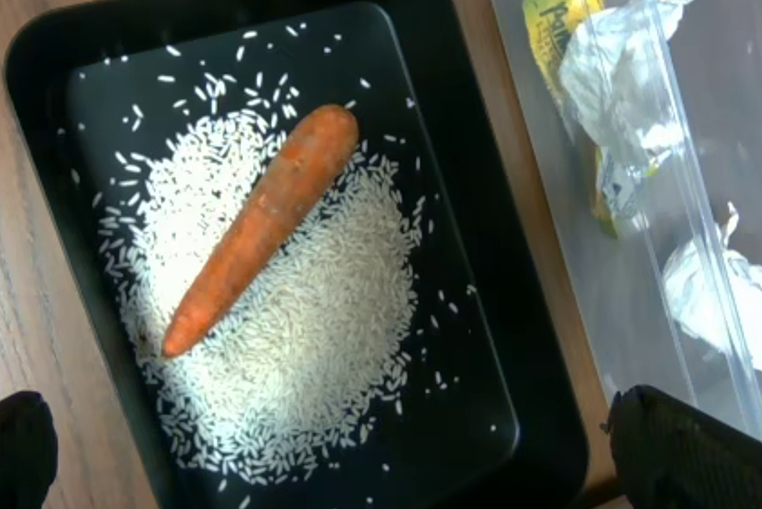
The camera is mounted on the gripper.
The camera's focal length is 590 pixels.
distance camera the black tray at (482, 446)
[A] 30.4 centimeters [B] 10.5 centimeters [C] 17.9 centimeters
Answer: A
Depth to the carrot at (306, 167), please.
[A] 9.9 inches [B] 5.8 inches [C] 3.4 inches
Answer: A
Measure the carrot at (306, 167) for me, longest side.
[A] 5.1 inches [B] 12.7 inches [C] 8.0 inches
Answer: A
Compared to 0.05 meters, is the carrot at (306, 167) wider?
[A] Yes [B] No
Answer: B
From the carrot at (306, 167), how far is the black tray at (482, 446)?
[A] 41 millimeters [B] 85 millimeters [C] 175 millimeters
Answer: C
